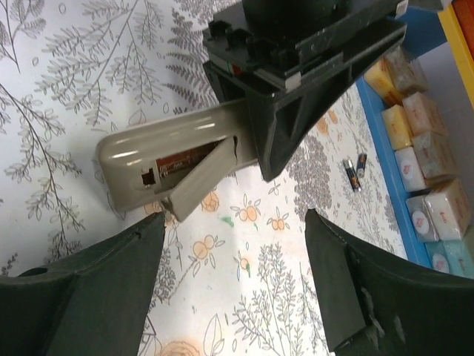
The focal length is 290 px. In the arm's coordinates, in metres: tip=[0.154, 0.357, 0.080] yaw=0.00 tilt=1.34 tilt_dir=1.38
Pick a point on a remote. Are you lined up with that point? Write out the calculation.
Remote: pixel (159, 159)
Where the gripper would land if lowered straight down: (173, 239)
Gap right in the image ~ -0.034 m
Gap up in the image ~ 0.031 m
Image right, in the arm's axes = (cos(yaw), sin(yaw)) = (cos(0.00), sin(0.00)) = (1.000, 0.000)
Image up, in the arm's axes = (-sin(yaw), cos(yaw)) = (0.000, 1.000)
Move = gap right * image right + gap up * image up = -0.034 * (1.000, 0.000) + 0.031 * (0.000, 1.000) = (-0.034, 0.031) m
Goal = tip + move = (0.154, 0.357) + (-0.034, 0.031) = (0.120, 0.388) m
Length of the move = sqrt((-0.034)**2 + 0.031**2) = 0.046 m
Lined up (within 0.02 m)? 0.046 >= 0.02, so no
